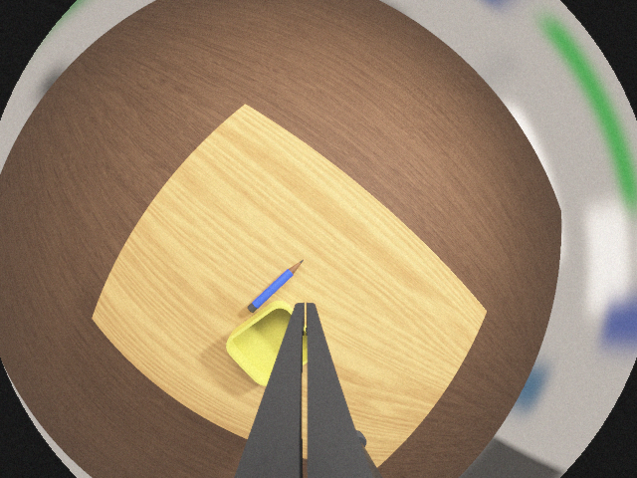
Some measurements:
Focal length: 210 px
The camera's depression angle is 76 degrees.
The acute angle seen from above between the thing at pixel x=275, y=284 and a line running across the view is 43 degrees.
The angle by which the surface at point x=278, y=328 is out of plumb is 90 degrees.
